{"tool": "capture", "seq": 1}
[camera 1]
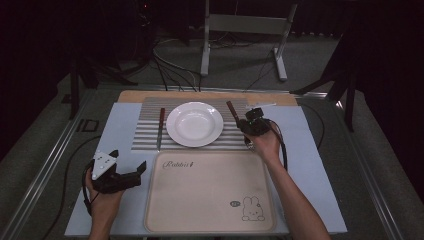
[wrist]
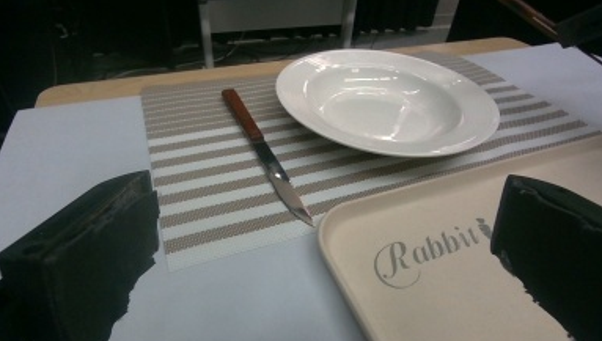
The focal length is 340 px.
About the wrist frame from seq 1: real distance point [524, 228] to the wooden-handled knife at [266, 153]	9 inches
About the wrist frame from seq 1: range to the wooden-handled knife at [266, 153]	12 inches
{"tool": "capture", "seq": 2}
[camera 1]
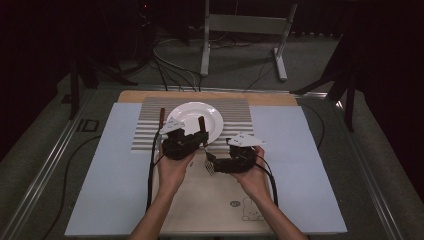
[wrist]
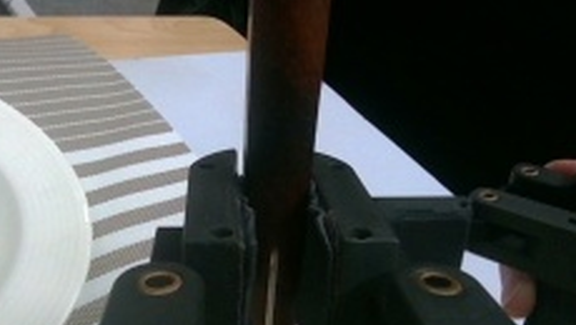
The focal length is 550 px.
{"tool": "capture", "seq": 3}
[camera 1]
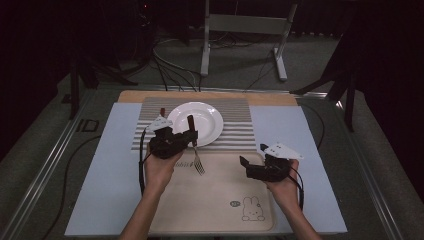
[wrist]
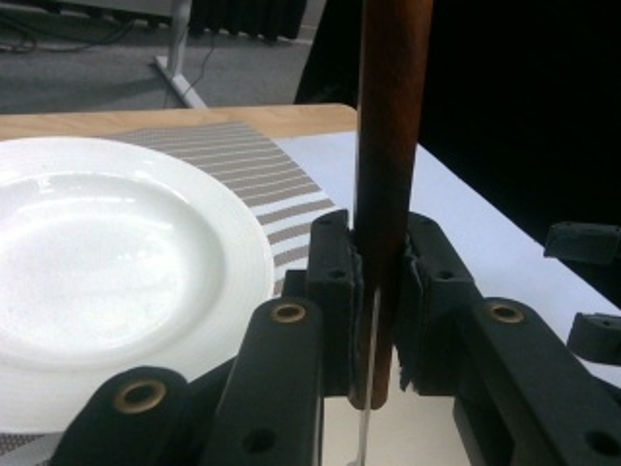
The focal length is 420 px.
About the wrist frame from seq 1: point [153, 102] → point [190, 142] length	4 inches
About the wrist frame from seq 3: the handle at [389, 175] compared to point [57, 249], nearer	the handle at [389, 175]
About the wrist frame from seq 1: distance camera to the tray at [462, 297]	8 inches
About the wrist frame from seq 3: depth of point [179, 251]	12 inches
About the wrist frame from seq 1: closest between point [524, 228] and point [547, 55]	point [524, 228]
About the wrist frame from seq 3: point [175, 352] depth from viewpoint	9 inches
